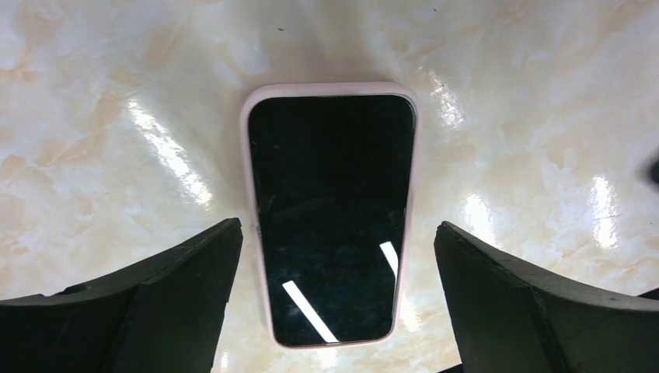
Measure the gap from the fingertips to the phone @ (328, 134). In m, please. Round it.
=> 0.04 meters
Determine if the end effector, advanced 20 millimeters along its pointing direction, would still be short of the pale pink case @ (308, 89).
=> Yes
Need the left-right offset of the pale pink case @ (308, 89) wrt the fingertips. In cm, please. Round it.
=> Left by 1 centimeter
